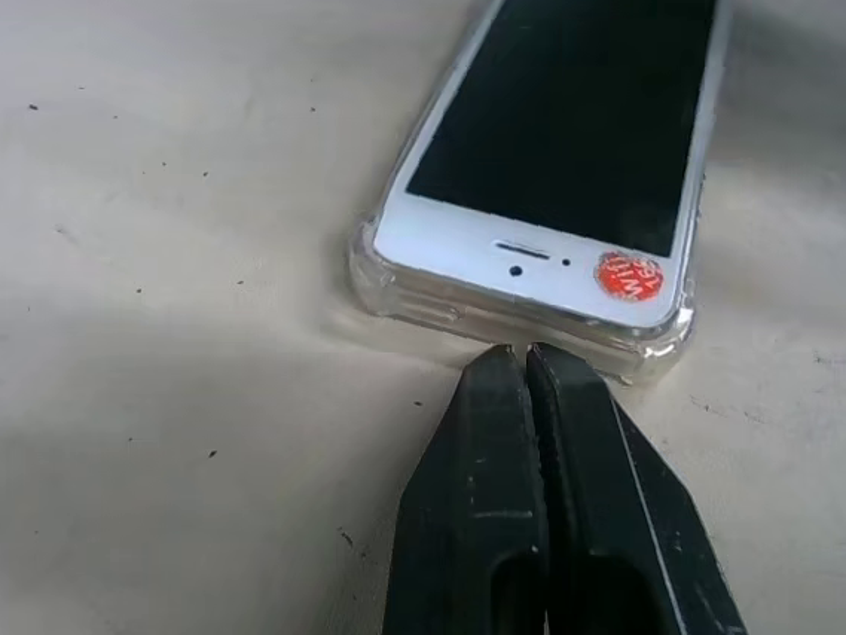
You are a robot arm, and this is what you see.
Operator: The small round red sticker @ (626, 277) is how far from the camera? [m] Return JSON.
Robot: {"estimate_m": 0.100}
Operator: Jaw opening for the small round red sticker @ (626, 277)? [m] Return JSON.
Robot: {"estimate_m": 0.011}
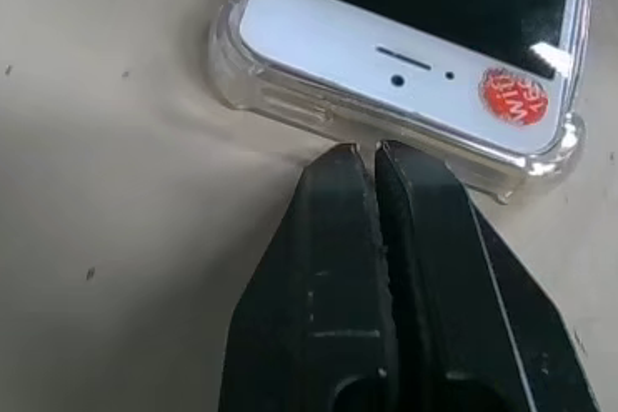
Operator: The case @ (254, 84) is how far from the camera? [m] Return JSON.
Robot: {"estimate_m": 0.102}
